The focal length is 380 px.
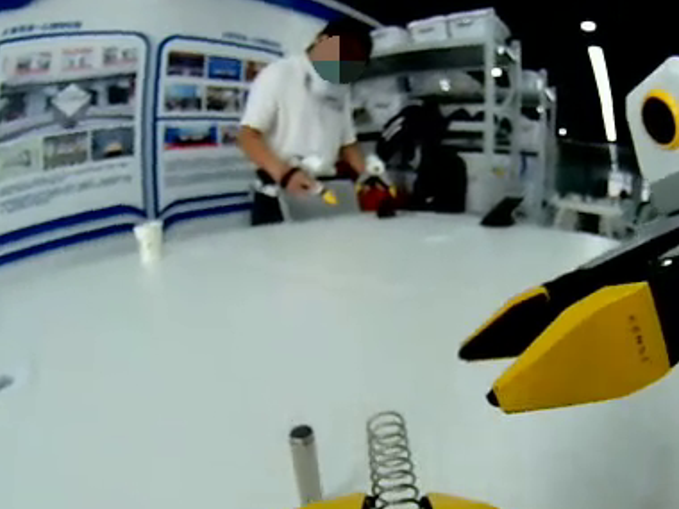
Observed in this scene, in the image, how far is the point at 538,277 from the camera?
0.620 m

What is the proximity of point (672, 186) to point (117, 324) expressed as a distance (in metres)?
0.568

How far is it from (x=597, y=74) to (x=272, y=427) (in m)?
5.368

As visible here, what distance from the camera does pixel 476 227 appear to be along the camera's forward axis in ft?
4.228

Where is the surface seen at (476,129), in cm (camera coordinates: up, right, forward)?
(75.7, 76.8, 203.9)

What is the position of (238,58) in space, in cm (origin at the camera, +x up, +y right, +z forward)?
(135.7, -71.4, 229.0)

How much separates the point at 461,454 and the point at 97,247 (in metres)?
2.172

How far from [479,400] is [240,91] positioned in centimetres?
257.1

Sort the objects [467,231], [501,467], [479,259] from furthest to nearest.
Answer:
[467,231] → [479,259] → [501,467]

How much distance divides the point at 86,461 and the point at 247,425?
0.127m

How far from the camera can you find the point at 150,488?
177mm

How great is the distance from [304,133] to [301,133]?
0.015m

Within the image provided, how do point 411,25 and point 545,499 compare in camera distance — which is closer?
point 545,499

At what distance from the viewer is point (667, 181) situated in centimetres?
12.4

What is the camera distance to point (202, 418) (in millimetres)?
251

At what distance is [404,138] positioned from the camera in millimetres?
2373

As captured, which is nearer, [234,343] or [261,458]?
[261,458]

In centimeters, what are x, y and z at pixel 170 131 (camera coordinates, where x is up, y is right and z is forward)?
(77.0, -102.5, 205.6)

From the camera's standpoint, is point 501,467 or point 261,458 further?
point 261,458

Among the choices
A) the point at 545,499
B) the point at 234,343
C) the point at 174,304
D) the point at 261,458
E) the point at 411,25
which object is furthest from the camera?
the point at 411,25

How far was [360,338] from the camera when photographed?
0.387 metres

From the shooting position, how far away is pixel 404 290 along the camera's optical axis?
549 mm

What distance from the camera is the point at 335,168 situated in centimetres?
168.8
